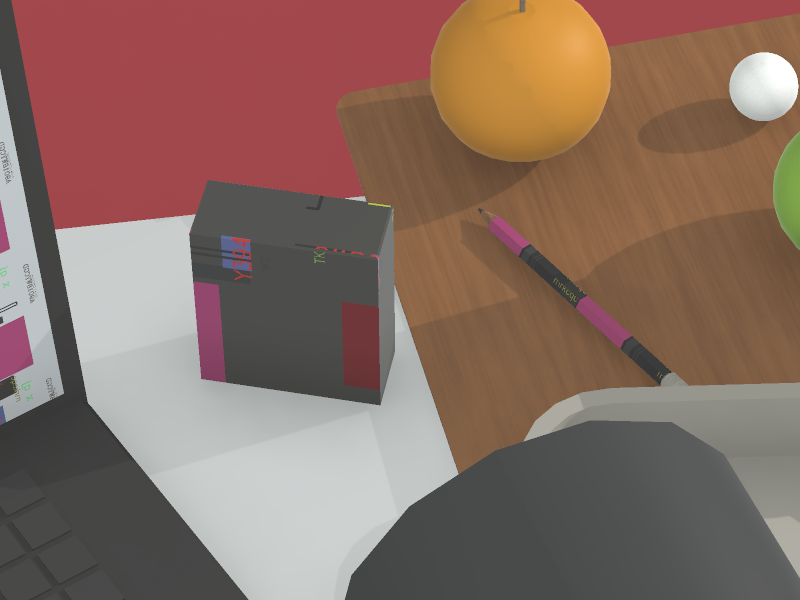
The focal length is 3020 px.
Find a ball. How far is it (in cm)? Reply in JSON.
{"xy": [763, 86], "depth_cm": 124.0}
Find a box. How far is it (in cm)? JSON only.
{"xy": [294, 291], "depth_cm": 111.9}
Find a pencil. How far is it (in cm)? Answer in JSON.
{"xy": [581, 301], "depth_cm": 118.2}
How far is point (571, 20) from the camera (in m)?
1.210
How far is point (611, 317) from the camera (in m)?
1.176
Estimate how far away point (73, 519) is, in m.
1.105
